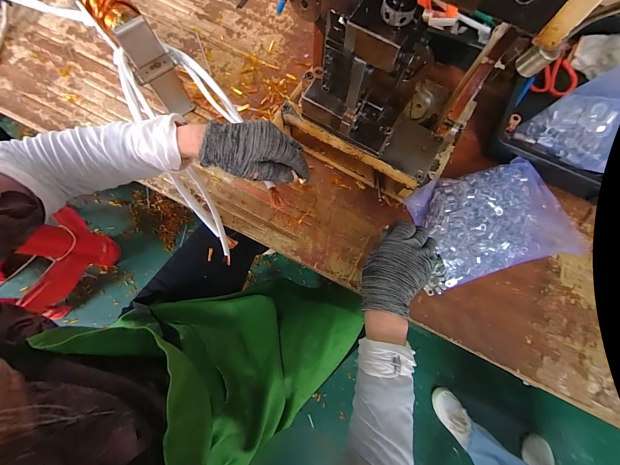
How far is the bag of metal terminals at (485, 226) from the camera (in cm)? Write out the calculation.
Edge pixels: (423, 288), (588, 242)
Real size: about 27.8 cm
Size in pixels = sqrt((588 - 423)^2 + (288 - 242)^2) = 171 px
Focal length: about 260 px
Depth = focal length * real size / size in pixels = 260 * 27.8 / 171 = 42.3 cm
